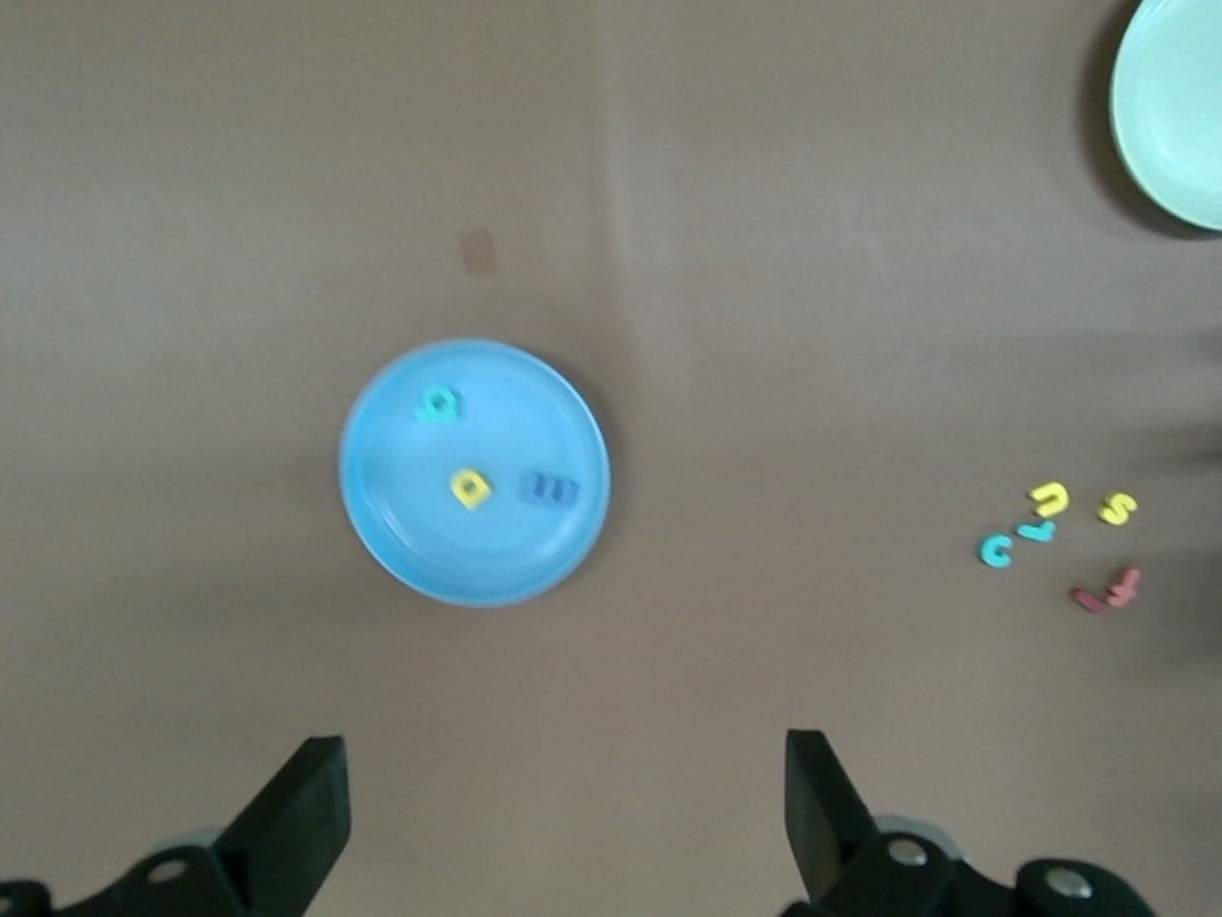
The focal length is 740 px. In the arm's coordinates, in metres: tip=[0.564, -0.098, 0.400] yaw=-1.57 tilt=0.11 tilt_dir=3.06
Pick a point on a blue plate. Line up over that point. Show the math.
Blue plate: at (472, 453)
Where the gripper would land: (608, 440)
Gap right in the image ~ -0.103 m
Gap up in the image ~ -0.007 m
Image right, in the arm's axes = (cos(yaw), sin(yaw)) = (cos(-1.57), sin(-1.57)) = (0.001, -1.000)
Image up, in the arm's axes = (-sin(yaw), cos(yaw)) = (1.000, 0.001)
Move = gap right * image right + gap up * image up = -0.103 * (0.001, -1.000) + (-0.007) * (1.000, 0.001) = (-0.007, 0.103) m
New position = tip + move = (0.564, -0.098) + (-0.007, 0.103) = (0.557, 0.005) m
Distance to move = sqrt((-0.007)**2 + 0.103**2) = 0.103 m
Lined up already (within 0.02 m)? 0.103 >= 0.02, so no
